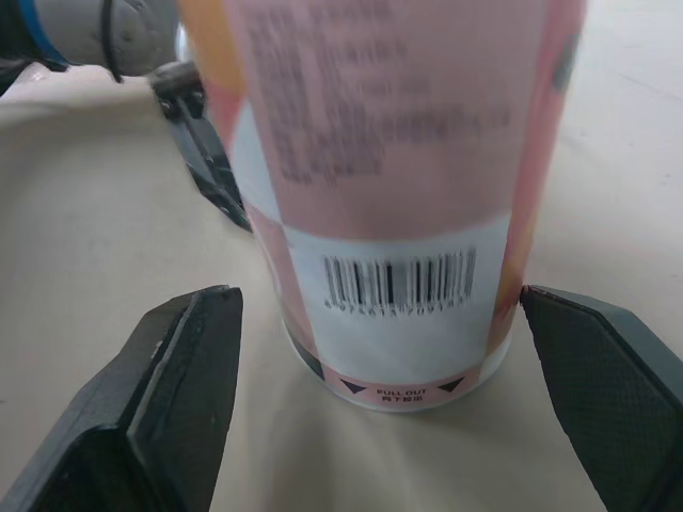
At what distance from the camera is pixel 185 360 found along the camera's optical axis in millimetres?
65

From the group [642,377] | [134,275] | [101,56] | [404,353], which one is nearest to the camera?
[642,377]

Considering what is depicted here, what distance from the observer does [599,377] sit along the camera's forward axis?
7.1 centimetres

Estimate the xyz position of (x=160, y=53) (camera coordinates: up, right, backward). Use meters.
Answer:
(0.120, -0.107, -0.246)

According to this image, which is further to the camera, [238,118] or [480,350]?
[480,350]

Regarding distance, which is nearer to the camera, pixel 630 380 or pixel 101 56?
pixel 630 380

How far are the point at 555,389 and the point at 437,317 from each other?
3.0 cm

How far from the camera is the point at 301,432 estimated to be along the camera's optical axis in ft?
0.343

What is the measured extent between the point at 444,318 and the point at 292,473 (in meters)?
0.053

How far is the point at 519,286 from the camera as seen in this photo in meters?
0.091

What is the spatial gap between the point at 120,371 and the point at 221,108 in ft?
0.142

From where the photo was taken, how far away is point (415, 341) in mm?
86

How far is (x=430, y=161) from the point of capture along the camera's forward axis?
60 mm

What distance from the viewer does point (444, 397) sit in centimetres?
10.4

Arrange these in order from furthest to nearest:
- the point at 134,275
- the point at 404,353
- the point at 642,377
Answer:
the point at 134,275 → the point at 404,353 → the point at 642,377

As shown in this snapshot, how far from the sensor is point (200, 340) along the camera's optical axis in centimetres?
7.1

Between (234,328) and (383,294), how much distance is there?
0.036m

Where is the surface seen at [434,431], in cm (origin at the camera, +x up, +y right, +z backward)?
(-4.3, 2.3, -10.2)

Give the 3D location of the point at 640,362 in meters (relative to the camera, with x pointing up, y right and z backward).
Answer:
(-0.016, 0.045, -0.062)

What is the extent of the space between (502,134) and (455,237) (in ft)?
0.056

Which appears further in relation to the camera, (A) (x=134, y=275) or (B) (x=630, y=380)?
(A) (x=134, y=275)

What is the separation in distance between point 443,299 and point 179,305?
4.8cm

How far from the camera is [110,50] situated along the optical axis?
0.242 meters
